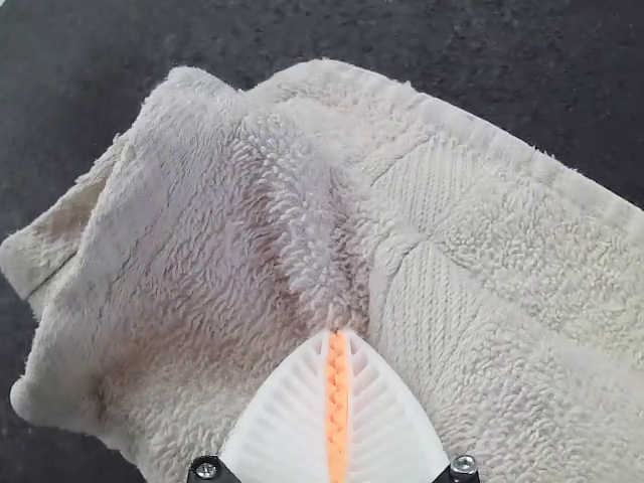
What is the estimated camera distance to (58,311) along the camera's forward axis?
109 mm

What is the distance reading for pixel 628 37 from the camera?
0.138 metres

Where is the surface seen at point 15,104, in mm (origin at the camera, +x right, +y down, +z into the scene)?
(-167, -80, 239)

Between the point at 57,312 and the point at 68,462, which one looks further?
the point at 68,462

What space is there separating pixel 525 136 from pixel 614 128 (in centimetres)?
2.7

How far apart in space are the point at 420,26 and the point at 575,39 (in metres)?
0.052

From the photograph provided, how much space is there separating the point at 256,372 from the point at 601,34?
5.61 inches

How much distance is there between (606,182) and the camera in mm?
128

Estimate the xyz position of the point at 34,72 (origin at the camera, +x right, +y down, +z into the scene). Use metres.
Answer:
(-0.159, -0.098, 0.243)

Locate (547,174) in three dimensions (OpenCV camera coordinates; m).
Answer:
(0.056, -0.020, 0.132)

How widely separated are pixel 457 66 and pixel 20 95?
0.730 ft

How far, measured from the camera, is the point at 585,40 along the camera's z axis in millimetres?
143

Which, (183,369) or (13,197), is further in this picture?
(13,197)

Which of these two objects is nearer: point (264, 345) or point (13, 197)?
point (264, 345)

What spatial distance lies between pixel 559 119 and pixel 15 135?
240 millimetres

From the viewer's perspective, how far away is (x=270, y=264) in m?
0.128

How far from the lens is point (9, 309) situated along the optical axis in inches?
7.56

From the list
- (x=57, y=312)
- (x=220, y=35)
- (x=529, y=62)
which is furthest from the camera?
(x=220, y=35)

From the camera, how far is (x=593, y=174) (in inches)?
5.13

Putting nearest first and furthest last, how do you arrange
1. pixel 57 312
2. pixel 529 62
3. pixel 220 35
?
pixel 57 312 → pixel 529 62 → pixel 220 35

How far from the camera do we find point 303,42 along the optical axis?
0.590 ft

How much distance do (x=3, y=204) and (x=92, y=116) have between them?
6.2cm

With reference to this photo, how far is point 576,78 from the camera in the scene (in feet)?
0.461
